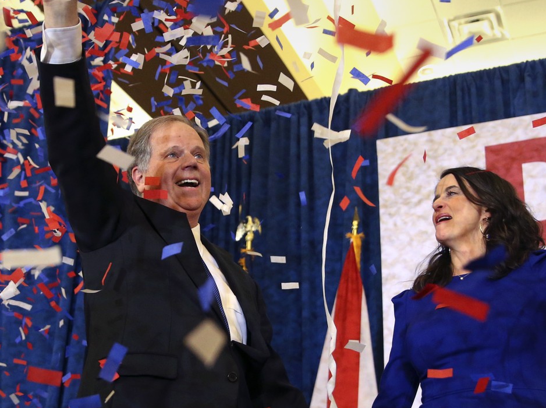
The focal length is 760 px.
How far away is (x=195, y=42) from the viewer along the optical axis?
11.6 feet

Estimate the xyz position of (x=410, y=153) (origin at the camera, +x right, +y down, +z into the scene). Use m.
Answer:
(0.73, -0.27, 4.02)

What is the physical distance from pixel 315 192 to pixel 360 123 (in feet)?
1.55

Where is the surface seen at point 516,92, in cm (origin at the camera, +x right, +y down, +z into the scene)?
(132, -60, 408)

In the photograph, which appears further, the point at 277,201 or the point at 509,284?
the point at 277,201

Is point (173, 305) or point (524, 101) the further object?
point (524, 101)

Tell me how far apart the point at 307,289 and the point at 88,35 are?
172 cm

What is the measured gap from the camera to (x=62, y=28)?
1240 millimetres

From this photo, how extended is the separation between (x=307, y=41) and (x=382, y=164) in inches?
42.9

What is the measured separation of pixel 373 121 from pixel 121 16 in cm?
146

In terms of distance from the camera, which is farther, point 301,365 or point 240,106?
point 240,106

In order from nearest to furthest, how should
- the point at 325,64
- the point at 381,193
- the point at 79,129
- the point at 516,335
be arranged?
the point at 79,129, the point at 516,335, the point at 381,193, the point at 325,64

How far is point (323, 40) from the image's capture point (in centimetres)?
498

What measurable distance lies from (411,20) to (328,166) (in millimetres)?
1072

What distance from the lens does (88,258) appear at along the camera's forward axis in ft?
4.61

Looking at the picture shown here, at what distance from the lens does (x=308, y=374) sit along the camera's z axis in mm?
3988

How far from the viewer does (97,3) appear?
4314 millimetres

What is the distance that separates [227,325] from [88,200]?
339 millimetres

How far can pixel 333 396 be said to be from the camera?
373 cm

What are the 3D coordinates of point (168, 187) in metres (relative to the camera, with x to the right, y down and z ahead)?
(-0.22, -0.04, 1.65)

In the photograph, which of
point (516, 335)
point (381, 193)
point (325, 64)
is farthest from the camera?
point (325, 64)

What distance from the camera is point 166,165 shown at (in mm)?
1657

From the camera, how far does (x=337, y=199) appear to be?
430 cm
